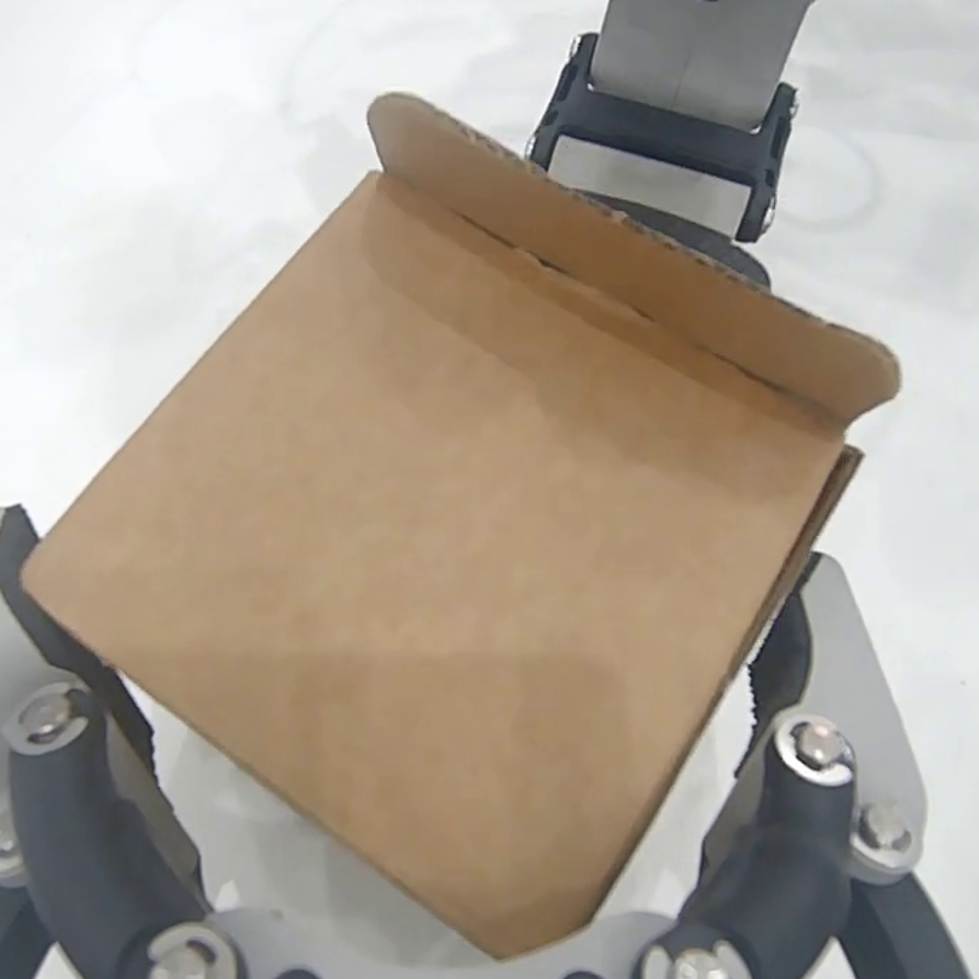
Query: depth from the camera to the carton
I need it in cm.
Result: 9.2 centimetres
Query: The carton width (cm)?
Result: 9.0 centimetres
